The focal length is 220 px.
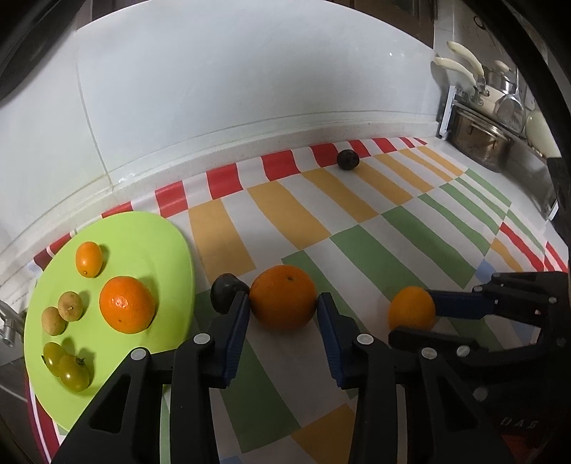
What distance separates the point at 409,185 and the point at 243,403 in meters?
0.298

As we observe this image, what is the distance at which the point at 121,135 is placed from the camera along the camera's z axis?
6.48 inches

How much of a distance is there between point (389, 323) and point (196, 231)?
17.9cm

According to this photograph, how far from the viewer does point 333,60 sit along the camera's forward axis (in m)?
0.221

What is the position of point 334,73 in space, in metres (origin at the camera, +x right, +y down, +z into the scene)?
(0.073, -0.241, 0.238)

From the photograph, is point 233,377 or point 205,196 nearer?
point 233,377

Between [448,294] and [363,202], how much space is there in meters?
0.139

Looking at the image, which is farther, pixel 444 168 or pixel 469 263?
pixel 444 168

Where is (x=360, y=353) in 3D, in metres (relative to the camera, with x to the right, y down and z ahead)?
(0.029, 0.041, 0.070)

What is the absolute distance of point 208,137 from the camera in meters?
0.225

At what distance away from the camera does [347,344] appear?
76 millimetres

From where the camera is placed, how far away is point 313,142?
285 mm

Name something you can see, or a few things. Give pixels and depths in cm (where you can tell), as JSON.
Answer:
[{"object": "large orange", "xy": [283, 297], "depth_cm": 11.2}, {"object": "lime green plate", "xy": [156, 243], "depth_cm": 16.5}, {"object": "striped cloth", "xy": [375, 250], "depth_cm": 17.8}, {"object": "dark round fruit", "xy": [225, 292], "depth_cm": 13.0}, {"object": "kumquat", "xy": [89, 258]}]

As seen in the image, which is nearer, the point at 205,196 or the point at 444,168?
the point at 205,196

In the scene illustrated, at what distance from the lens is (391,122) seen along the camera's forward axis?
0.337 metres

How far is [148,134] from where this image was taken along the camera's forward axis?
0.602 ft

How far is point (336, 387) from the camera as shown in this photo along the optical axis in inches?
4.16

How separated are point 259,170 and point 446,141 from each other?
21.58 inches
